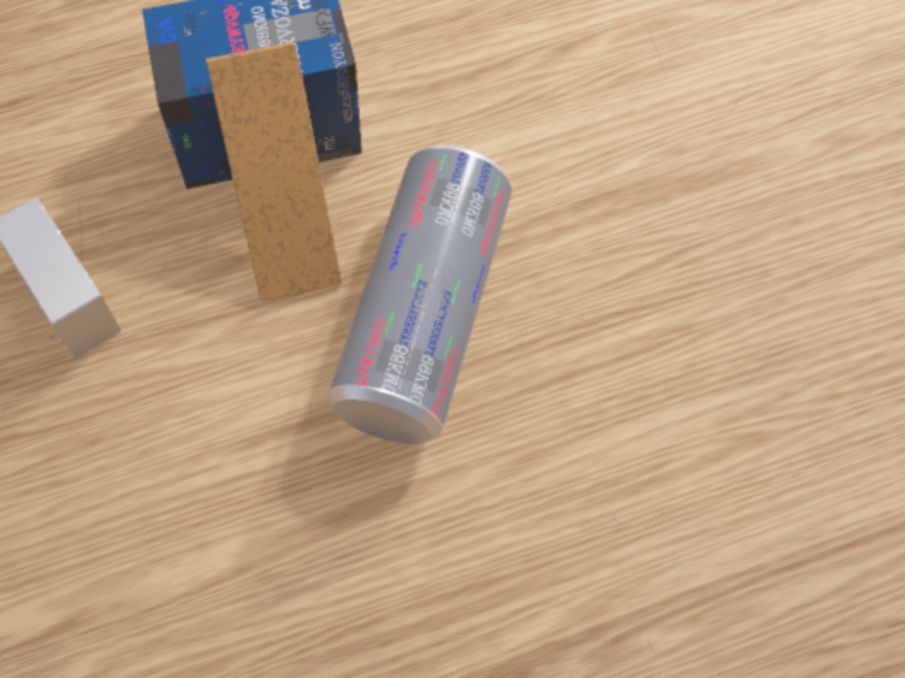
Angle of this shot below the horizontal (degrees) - 66 deg
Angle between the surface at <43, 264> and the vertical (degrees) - 90 deg
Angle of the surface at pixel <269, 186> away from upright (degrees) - 44 deg
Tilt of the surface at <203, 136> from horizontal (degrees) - 90 deg
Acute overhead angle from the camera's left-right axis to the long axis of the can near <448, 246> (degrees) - 75 deg
